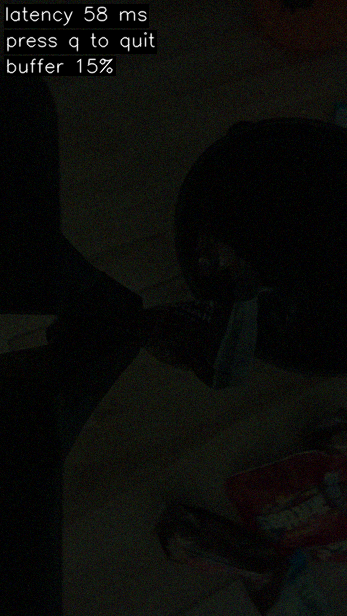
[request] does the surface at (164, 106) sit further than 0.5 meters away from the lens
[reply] no
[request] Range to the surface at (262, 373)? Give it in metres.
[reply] 0.262 meters
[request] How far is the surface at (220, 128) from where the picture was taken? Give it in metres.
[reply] 0.311 meters
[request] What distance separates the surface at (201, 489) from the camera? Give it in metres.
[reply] 0.238 meters
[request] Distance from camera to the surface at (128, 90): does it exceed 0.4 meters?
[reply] no
